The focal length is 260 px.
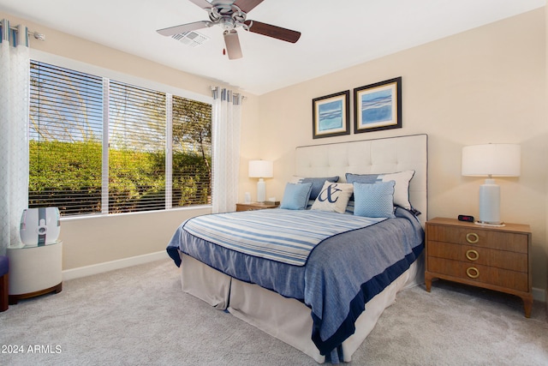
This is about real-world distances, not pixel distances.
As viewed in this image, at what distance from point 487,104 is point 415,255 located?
1650mm

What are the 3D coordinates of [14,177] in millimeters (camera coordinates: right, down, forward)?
(-2414, -56, 2461)

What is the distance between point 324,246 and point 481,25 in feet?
9.25

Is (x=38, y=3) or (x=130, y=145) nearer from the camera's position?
(x=38, y=3)

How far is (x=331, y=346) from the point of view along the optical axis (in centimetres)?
136

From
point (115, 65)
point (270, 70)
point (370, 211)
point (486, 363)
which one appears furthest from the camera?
point (270, 70)

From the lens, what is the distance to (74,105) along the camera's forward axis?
2941 mm

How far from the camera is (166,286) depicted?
265 centimetres

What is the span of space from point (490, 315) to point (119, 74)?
14.5ft

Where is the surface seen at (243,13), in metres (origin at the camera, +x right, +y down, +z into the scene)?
(-0.23, -1.31, 2.04)

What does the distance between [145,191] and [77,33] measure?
1.88 m

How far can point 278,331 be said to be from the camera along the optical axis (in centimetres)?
177

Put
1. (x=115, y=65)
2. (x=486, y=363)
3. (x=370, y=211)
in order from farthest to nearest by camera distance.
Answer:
(x=115, y=65) → (x=370, y=211) → (x=486, y=363)

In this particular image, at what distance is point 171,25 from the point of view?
2.67 m

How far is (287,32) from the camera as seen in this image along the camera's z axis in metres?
2.17

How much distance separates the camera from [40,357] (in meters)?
1.57

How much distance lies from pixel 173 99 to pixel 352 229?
10.3 ft

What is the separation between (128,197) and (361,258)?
9.68ft

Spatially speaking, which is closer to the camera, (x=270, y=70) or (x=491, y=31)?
(x=491, y=31)

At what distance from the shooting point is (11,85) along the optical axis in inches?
96.4

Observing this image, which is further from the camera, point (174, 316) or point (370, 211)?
point (370, 211)

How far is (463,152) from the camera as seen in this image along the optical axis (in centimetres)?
247

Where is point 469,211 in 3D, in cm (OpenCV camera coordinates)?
(199, 29, 269)
